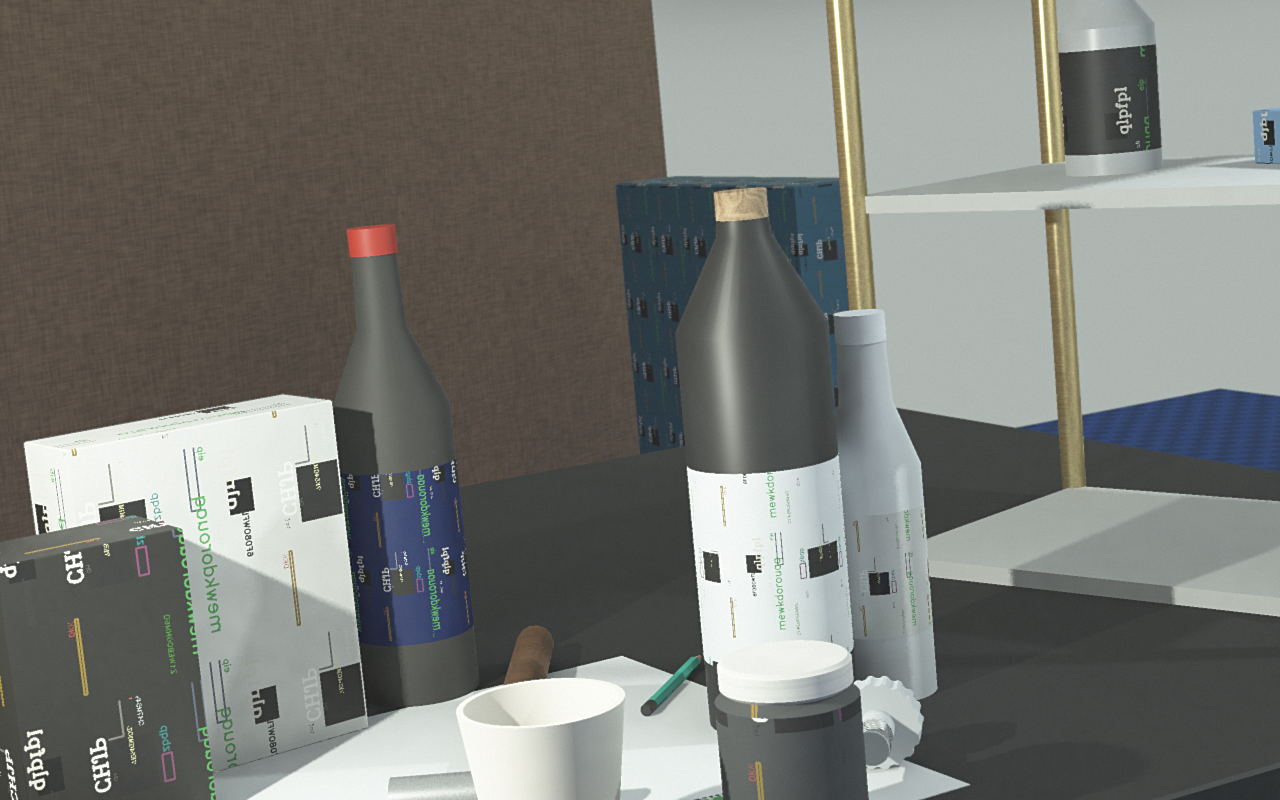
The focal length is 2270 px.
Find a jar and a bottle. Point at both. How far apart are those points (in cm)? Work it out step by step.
Jar: at (790, 723), depth ≈ 107.8 cm
Bottle: at (881, 514), depth ≈ 132.8 cm
Difference in the image plane ≈ 11.1 cm
Depth difference = 132.8 - 107.8 = 25.0 cm
Total distance = √(difference in the image plane² + depth difference²) = √(11.1² + 25.0²) = 27.4 cm
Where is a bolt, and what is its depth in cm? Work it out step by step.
Pixel: (888, 721)
Edge pixels: (885, 676), (897, 764)
Apparent size = √((897 - 885)² + (764 - 676)²) = 89 px
Actual size ≈ 4.9 cm
Depth = focal length × actual size / apparent size = 2270 × 4.9 / 89 = 125.0 cm
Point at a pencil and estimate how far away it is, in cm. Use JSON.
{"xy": [670, 686], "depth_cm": 140.2}
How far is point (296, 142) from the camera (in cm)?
510.7
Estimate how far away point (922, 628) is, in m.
1.35
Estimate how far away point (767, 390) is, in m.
1.27
